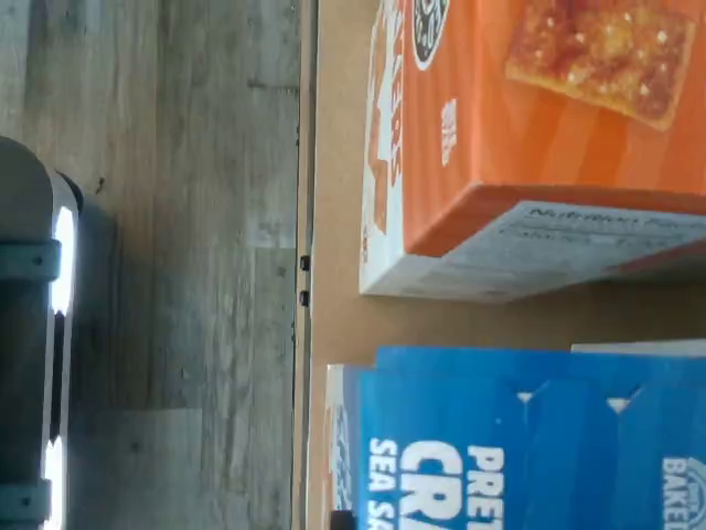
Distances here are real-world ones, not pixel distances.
I'm wondering how far the point at <31, 176> is from the point at <517, 205>.
Answer:
~27.0 inches
Which one is closer up, the point at <31, 176> or the point at <244, 460>?
Answer:
the point at <31, 176>
Which one is more distant from the lens: the point at <590, 251> or the point at <580, 309>?
Answer:
the point at <580, 309>
Under 20 inches from the camera, the point at <74, 400>?
Answer:
no
